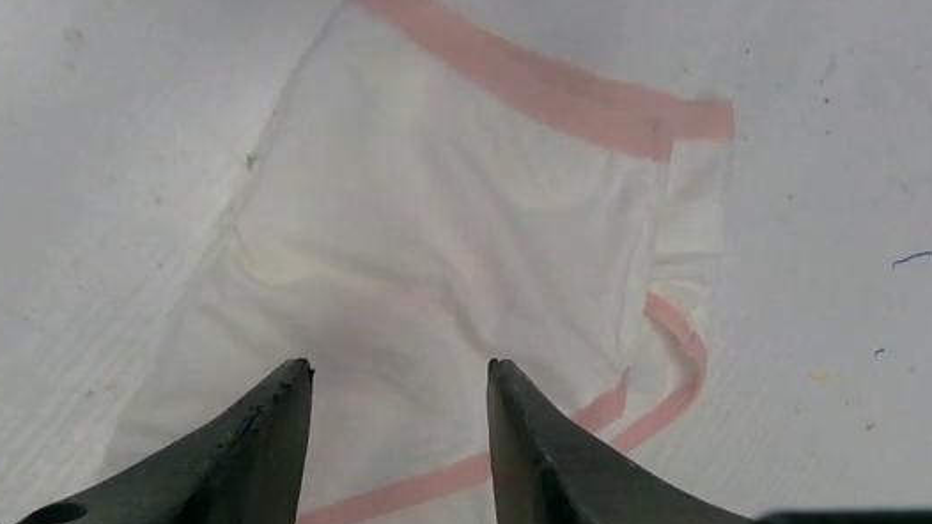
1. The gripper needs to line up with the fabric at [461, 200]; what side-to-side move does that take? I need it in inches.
Should be 0.6 in to the right.
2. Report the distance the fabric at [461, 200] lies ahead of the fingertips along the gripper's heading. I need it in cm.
About 9.7 cm, forward only.
